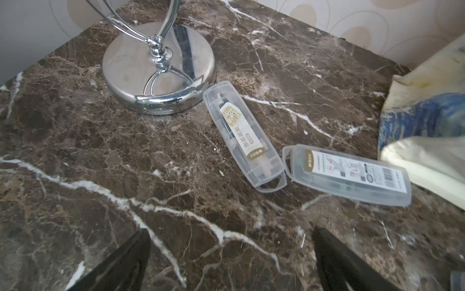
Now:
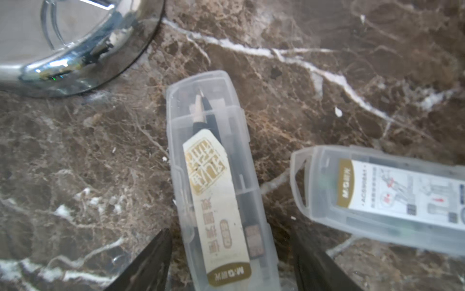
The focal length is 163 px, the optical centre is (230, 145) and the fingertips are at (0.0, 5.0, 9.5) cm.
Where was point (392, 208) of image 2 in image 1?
[333, 173]
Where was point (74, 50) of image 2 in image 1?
[167, 96]
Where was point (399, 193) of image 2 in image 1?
[335, 166]
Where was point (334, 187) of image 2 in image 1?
[304, 162]
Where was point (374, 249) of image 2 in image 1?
[331, 203]
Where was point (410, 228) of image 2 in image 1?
[343, 183]
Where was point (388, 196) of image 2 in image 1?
[331, 167]
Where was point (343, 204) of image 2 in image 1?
[309, 170]
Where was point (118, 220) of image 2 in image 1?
[188, 179]
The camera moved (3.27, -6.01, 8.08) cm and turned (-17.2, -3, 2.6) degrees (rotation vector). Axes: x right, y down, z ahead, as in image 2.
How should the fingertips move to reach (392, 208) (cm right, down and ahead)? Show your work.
Match in image 1: (333, 173)
Lens distortion: small
Corrected for the turn = (333, 173) rotated by (17.2, 3, -2.6) degrees = (345, 119)
Disparity in y = 119 - 208 = -89 px
Pixels from centre = 119 - 145 = -26 px
Depth = (focal length × move down - pixels from centre × move ahead) / disparity = (163 × (-6.01) - (-26) × 8.08) / (-89) = (-979.63 - (-210.08)) / (-89) = -769.55 / (-89) = 8.6 cm
Right of the camera = (x - centre x) × depth / focal length = (392 - 230) × 8.6 / 163 = 8.5 cm
Down from the camera = (y - centre y) × depth / focal length = (208 - 145) × 8.6 / 163 = 3.3 cm
From the fingertips = (right, down, depth) - fingertips = (8.5, 3.3, 8.6) - (0.0, 5.0, 9.5) = (8.5, -1.7, -0.9) cm
Is that point where the fingertips would close? no
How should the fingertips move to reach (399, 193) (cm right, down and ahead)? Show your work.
Match in image 1: (335, 166)
Lens distortion: small
Corrected for the turn = (335, 166) rotated by (17.2, 3, -2.6) degrees = (349, 111)
Disparity in y = 111 - 193 = -82 px
Pixels from centre = 111 - 145 = -34 px
Depth = (focal length × move down - pixels from centre × move ahead) / disparity = (163 × (-6.01) - (-34) × 8.08) / (-82) = (-979.63 - (-274.72)) / (-82) = -704.91 / (-82) = 8.6 cm
Right of the camera = (x - centre x) × depth / focal length = (399 - 230) × 8.6 / 163 = 8.9 cm
Down from the camera = (y - centre y) × depth / focal length = (193 - 145) × 8.6 / 163 = 2.5 cm
From the fingertips = (right, down, depth) - fingertips = (8.9, 2.5, 8.6) - (0.0, 5.0, 9.5) = (8.9, -2.5, -0.9) cm
Is that point where the fingertips would close? no
